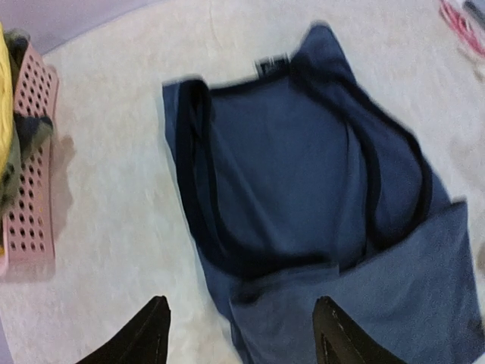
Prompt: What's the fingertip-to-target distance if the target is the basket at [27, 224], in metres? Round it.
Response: ~0.26 m

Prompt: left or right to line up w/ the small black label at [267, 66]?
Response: right

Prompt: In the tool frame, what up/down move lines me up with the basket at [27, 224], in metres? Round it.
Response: 0.05 m down

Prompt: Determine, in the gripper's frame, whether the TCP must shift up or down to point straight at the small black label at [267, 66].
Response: up

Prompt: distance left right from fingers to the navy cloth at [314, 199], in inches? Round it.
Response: 3 in right

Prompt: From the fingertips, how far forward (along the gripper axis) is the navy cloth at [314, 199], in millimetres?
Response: ~144 mm

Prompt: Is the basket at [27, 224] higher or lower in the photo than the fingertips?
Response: higher

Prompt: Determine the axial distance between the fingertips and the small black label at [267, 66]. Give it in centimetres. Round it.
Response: ~25 cm

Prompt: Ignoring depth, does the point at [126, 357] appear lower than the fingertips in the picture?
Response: yes

